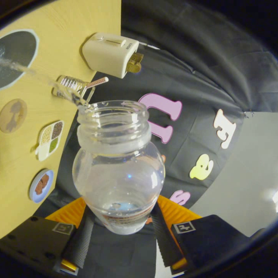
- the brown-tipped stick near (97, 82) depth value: 0.275 metres.
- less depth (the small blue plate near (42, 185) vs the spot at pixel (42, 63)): The spot at pixel (42, 63).
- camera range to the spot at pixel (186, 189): 0.993 metres.
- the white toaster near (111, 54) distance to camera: 0.282 metres.
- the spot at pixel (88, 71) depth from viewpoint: 0.433 metres.
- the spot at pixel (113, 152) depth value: 0.067 metres.
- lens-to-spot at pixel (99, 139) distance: 0.065 metres.
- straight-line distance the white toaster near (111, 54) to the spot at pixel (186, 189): 1.179 metres.
